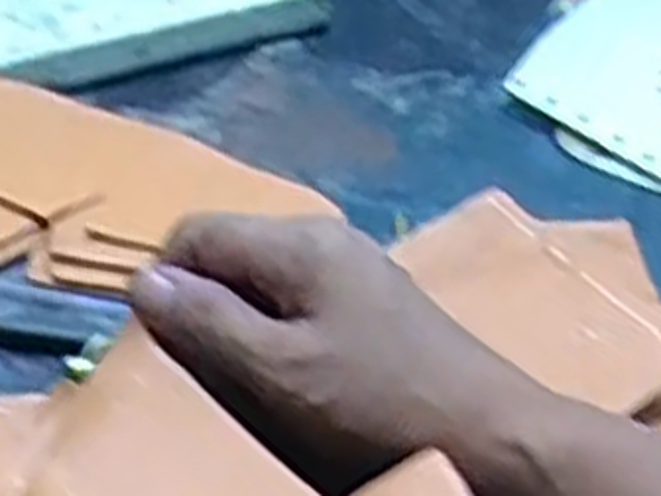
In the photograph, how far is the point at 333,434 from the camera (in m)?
0.366

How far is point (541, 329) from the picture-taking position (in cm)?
44.8

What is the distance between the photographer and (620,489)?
35.1cm

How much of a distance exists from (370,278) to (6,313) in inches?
5.58

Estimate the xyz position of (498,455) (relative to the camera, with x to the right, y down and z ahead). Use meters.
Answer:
(0.045, 0.056, 0.358)

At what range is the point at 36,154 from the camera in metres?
0.514

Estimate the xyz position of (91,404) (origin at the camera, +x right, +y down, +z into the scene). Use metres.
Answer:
(-0.063, 0.041, 0.355)

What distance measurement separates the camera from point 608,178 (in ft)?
1.858

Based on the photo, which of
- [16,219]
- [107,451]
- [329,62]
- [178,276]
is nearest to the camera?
[107,451]

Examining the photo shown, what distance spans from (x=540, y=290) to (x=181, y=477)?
15.8cm

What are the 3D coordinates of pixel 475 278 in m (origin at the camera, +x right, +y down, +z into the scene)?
(0.050, 0.011, 0.462)

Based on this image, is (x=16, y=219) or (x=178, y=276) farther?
(x=16, y=219)

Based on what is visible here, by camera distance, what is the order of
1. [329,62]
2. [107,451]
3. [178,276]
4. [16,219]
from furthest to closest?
1. [329,62]
2. [16,219]
3. [178,276]
4. [107,451]

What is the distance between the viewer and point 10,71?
1.800ft

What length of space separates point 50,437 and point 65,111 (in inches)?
8.51

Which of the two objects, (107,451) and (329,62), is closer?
(107,451)

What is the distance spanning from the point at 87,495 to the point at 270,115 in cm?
27.1

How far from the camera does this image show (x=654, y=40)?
621 mm

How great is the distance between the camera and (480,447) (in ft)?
1.177

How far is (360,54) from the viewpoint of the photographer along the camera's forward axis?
63.8 centimetres

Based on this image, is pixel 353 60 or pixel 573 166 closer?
pixel 573 166

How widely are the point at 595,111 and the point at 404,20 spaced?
0.128 meters

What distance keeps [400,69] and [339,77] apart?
3.2cm
